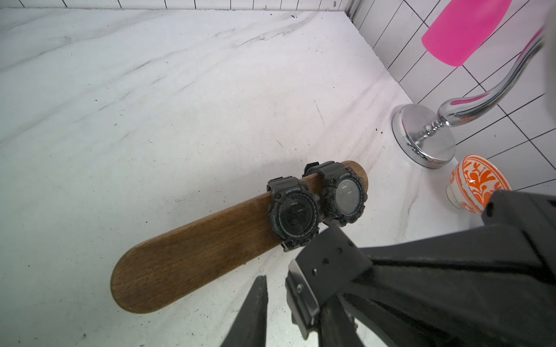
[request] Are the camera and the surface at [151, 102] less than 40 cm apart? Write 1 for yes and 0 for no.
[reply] 1
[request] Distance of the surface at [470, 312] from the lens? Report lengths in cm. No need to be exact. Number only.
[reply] 6
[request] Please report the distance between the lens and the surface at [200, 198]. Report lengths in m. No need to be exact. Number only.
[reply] 0.25
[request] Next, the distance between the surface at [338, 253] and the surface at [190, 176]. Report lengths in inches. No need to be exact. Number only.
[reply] 9
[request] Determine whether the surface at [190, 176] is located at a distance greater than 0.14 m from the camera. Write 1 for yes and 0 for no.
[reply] 1
